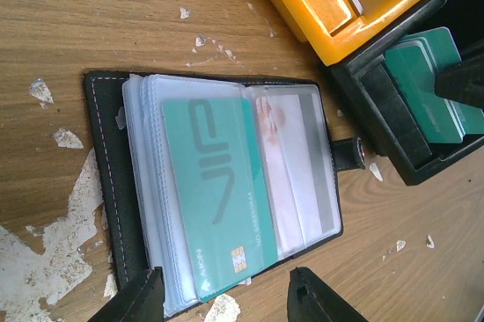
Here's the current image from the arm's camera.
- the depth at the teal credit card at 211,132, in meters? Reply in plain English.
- The teal credit card at 211,132 sits about 0.157m away.
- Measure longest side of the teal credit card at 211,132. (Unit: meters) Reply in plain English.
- It measures roughly 0.085m.
